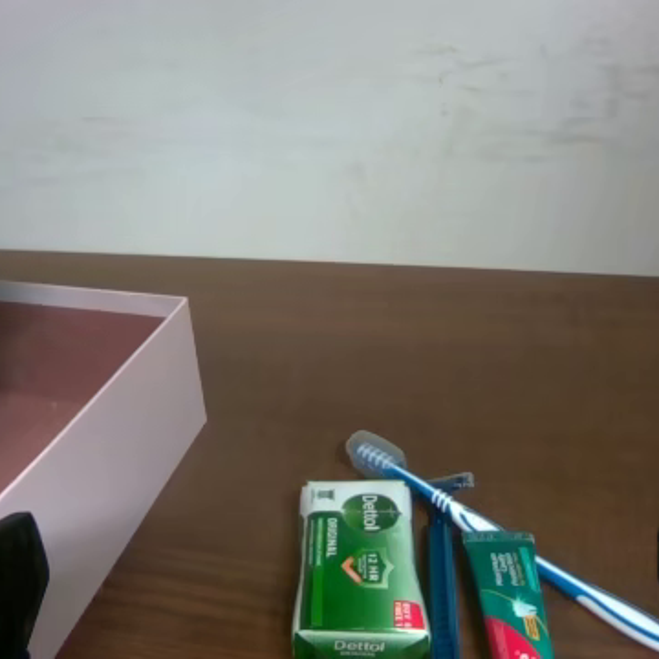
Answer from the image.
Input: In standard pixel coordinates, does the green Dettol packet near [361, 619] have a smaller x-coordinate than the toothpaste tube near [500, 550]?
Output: yes
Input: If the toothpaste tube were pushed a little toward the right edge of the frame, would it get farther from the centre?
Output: yes
